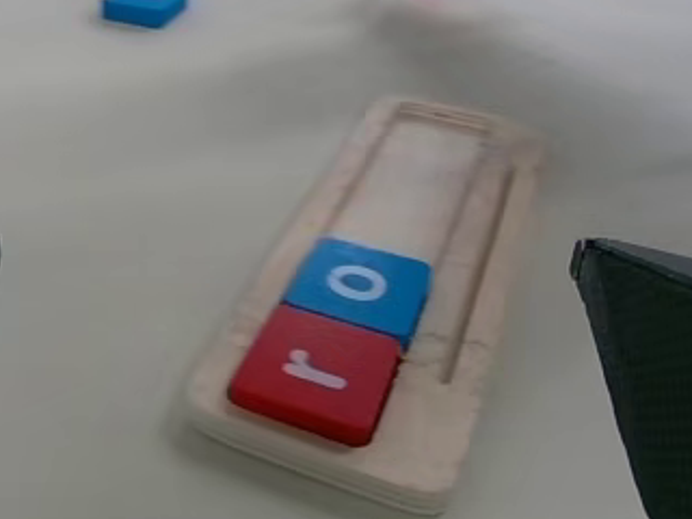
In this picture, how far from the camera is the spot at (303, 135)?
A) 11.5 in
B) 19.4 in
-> A) 11.5 in
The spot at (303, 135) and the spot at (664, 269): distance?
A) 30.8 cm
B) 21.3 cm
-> B) 21.3 cm
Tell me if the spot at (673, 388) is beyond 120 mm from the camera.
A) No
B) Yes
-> A) No
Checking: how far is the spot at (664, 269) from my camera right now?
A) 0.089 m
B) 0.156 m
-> A) 0.089 m
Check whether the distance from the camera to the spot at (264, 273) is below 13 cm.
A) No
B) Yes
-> A) No
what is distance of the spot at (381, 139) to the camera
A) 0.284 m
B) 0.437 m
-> A) 0.284 m
